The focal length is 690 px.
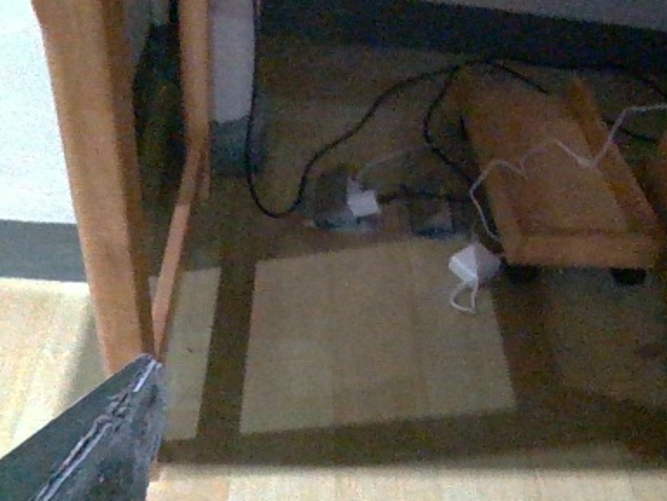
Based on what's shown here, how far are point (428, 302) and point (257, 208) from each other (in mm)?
298

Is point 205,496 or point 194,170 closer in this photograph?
point 205,496

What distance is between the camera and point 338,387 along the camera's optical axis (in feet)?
2.818

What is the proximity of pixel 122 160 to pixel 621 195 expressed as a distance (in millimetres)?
821

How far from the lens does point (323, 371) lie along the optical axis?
873 mm

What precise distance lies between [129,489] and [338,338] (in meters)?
0.821

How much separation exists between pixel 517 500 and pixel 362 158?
0.619m

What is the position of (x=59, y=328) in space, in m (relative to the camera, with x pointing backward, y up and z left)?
(-0.905, -0.100, 0.349)

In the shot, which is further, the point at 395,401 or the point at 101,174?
the point at 395,401

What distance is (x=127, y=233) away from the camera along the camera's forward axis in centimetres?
48.8

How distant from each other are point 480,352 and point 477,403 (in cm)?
7.7

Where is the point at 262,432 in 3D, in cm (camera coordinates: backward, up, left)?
(-80.6, -21.0, 8.1)

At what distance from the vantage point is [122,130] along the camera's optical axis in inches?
17.37

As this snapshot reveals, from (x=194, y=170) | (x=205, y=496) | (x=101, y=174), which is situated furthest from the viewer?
(x=194, y=170)

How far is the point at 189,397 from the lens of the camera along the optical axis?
82.7 centimetres

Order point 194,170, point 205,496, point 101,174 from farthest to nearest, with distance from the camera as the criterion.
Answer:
1. point 194,170
2. point 205,496
3. point 101,174

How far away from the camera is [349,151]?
1190mm

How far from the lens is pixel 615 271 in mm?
1035

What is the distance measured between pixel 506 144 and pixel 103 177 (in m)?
0.794

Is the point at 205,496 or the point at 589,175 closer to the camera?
the point at 205,496

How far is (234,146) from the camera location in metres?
1.072

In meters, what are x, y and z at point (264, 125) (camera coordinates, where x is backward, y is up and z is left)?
(-1.135, 0.203, 0.112)

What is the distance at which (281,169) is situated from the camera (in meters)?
1.133
